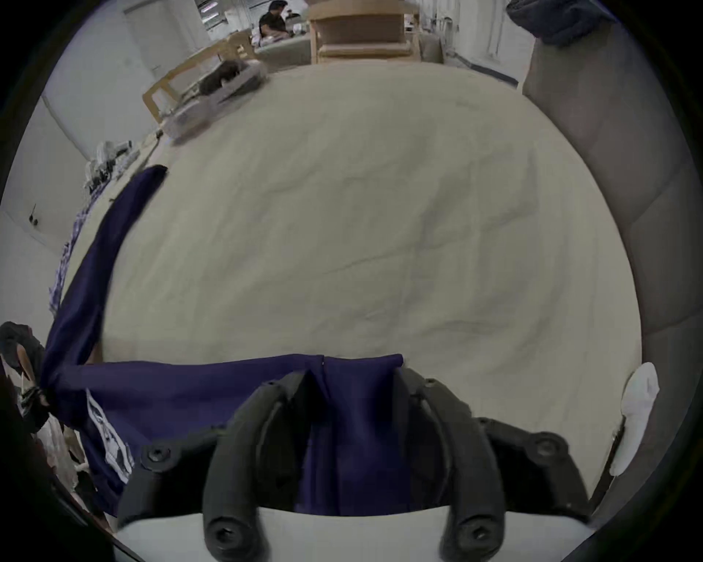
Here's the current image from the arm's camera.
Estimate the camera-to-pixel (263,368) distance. 0.115 metres
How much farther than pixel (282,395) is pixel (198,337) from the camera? 0.048 metres
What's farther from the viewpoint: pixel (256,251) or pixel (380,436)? Pixel (256,251)
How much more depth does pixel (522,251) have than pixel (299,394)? 0.036 metres
